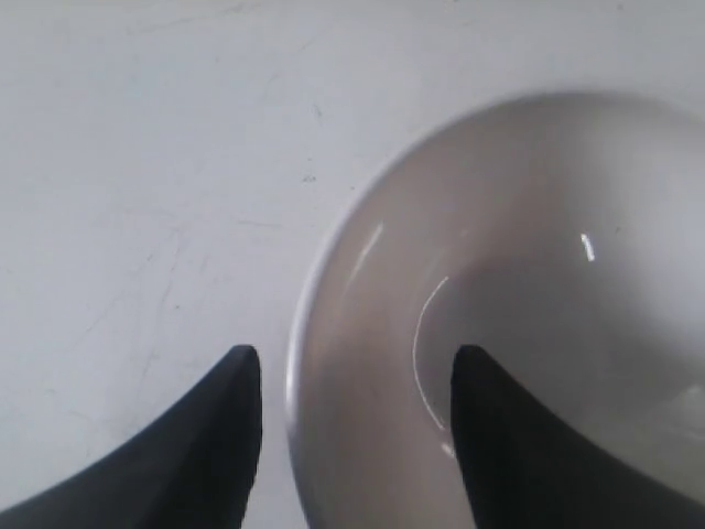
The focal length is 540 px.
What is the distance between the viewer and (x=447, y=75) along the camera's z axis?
0.155 metres

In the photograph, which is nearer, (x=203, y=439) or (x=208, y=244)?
(x=203, y=439)

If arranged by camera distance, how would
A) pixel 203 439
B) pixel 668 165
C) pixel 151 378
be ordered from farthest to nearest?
1. pixel 151 378
2. pixel 668 165
3. pixel 203 439

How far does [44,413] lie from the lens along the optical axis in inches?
5.23

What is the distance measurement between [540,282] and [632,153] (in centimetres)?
4.6

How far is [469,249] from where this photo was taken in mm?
145

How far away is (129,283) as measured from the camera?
139mm

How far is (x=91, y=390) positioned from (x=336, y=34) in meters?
0.114

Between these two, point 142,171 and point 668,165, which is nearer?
point 668,165

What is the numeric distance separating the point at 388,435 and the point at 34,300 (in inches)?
3.67

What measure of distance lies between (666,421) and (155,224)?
5.48 inches

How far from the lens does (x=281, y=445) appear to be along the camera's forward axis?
13.8 cm

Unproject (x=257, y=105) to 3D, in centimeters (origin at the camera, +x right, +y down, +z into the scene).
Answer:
(-2.6, -3.7, 14.8)

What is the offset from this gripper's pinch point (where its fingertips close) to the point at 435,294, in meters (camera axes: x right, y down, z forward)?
(0.021, -0.017, 0.026)

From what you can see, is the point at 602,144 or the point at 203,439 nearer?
the point at 203,439

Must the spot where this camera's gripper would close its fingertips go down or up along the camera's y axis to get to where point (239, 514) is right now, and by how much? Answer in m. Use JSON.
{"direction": "down", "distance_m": 0.019}

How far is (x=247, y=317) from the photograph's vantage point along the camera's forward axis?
141 mm

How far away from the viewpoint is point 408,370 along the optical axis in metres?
0.140

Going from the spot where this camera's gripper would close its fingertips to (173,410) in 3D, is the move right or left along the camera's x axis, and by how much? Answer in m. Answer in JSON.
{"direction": "left", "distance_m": 0.030}

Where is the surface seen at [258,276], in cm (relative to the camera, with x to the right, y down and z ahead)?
(-2.5, 0.9, 14.2)

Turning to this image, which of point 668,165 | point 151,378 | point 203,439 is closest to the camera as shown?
point 203,439

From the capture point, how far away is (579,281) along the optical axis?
15.0 centimetres

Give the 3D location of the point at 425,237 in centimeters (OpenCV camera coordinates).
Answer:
(2.0, -0.1, 14.3)

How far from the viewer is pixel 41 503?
0.208 feet

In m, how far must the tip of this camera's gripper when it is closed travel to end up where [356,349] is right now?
0.016

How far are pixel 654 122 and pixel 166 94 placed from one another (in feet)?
0.383
